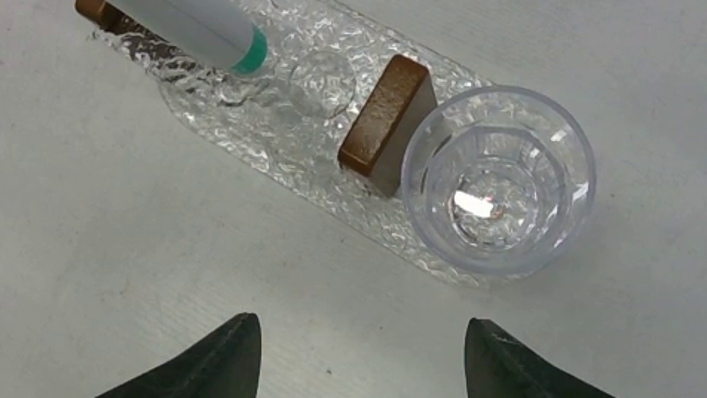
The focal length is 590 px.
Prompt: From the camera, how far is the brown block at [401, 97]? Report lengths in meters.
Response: 0.274 meters

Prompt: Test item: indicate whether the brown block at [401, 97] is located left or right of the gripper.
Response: right

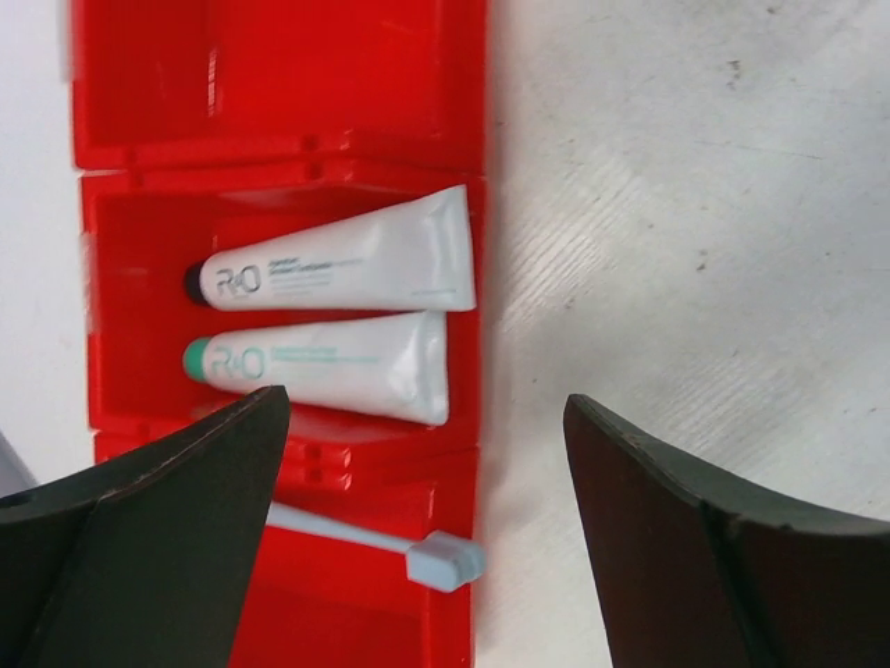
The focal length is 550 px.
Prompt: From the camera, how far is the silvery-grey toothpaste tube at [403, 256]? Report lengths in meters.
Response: 0.228 meters

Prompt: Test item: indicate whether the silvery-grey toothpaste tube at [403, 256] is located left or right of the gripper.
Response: left

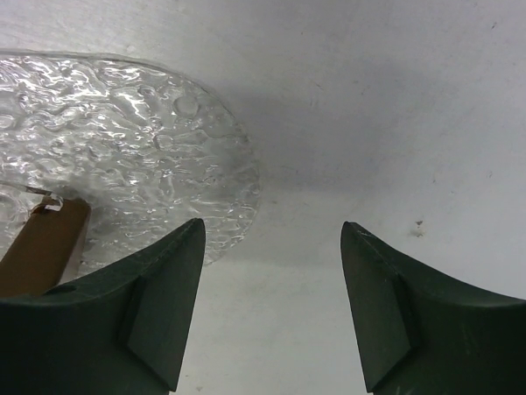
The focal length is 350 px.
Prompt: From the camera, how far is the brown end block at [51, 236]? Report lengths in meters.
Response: 0.130 meters

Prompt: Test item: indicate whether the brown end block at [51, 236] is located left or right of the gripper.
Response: left

